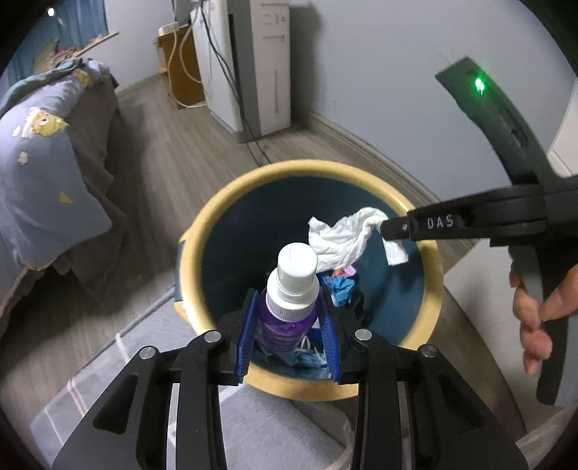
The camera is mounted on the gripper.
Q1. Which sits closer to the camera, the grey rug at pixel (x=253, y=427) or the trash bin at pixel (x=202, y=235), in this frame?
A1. the grey rug

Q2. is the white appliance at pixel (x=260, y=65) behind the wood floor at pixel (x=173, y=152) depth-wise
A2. no

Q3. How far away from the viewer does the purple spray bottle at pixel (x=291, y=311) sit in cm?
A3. about 9.6 centimeters

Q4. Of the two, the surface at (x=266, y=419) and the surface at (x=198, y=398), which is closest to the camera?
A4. the surface at (x=198, y=398)

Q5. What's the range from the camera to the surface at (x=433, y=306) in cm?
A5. about 16.3 centimeters

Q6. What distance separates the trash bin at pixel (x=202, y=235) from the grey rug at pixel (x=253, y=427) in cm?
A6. about 18.8 centimeters

